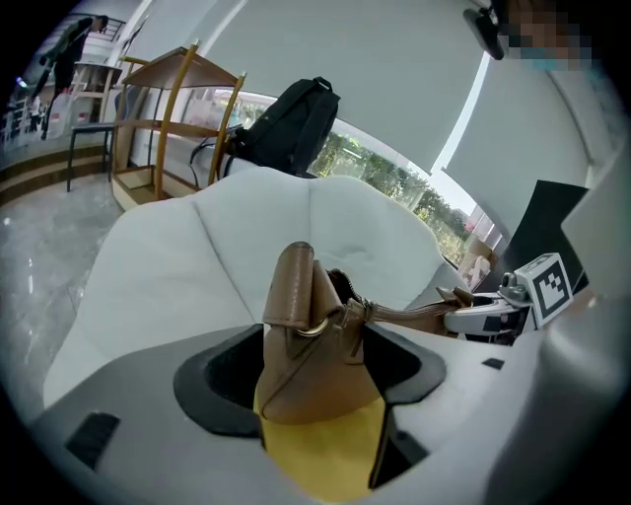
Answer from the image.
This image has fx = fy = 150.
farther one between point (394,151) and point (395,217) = Point (394,151).
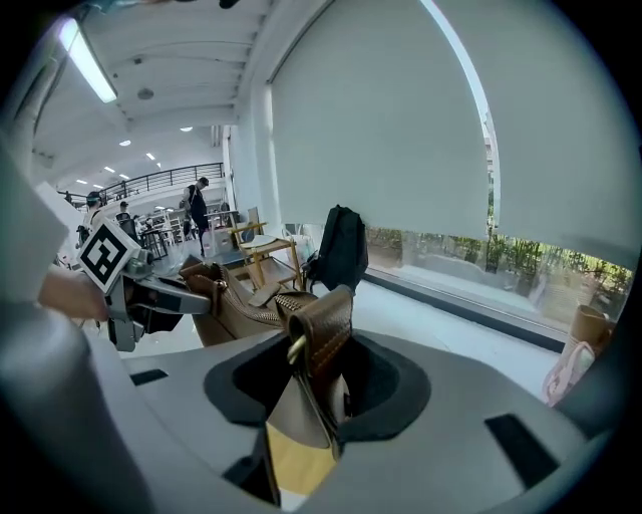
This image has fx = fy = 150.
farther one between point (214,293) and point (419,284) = Point (419,284).
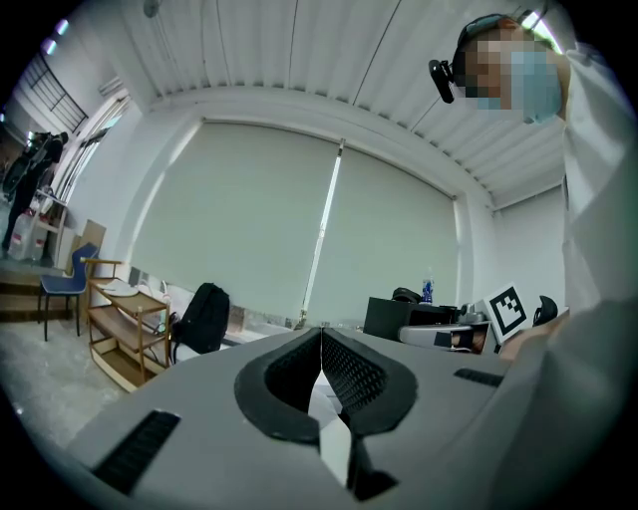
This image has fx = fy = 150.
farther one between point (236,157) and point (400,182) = Point (400,182).
